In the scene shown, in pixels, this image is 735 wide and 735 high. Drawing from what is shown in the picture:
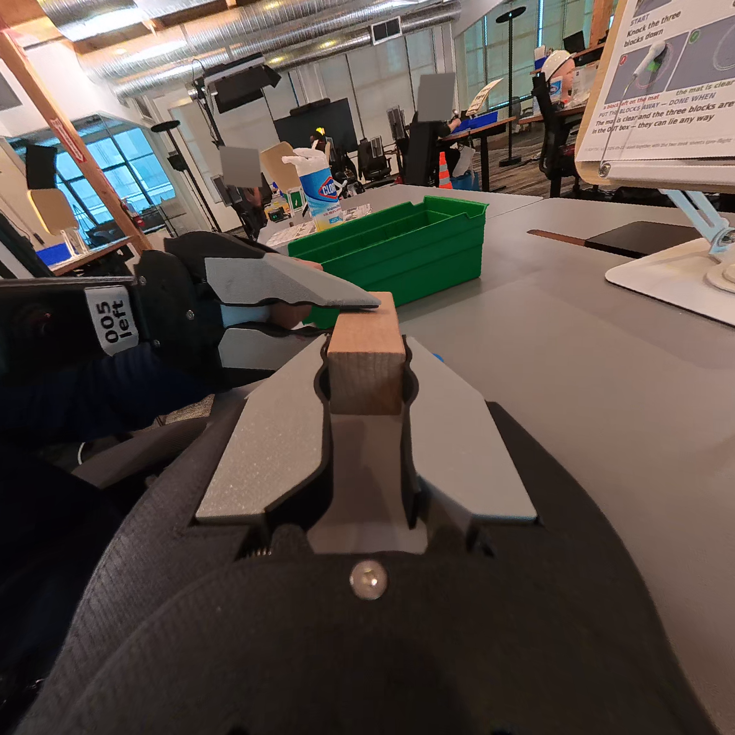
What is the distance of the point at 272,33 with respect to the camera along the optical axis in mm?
4690

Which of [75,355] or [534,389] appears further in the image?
[534,389]

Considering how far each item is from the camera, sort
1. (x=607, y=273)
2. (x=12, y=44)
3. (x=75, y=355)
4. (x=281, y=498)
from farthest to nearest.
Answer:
(x=12, y=44) → (x=607, y=273) → (x=75, y=355) → (x=281, y=498)

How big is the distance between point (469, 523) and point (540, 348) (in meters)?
0.30

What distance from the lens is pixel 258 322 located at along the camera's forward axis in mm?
188

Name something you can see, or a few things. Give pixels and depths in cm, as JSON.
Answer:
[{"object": "green bin", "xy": [397, 254], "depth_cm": 42.0}]

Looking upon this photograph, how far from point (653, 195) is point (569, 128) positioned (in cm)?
81.6

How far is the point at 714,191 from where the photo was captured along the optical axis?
0.24 metres

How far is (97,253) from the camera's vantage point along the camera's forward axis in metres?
1.94

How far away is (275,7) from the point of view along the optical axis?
14.229ft

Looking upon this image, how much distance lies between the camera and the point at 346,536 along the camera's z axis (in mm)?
214

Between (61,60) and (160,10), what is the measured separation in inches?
79.72

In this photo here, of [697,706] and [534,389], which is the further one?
[534,389]

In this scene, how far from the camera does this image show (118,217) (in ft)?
13.41

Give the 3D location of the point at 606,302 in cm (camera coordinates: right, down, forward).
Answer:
(26.9, -7.3, 34.6)

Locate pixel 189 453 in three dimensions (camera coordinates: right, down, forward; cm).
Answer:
(-4.4, 2.1, 7.6)

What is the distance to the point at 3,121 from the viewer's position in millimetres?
4031

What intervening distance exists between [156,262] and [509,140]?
6341 mm
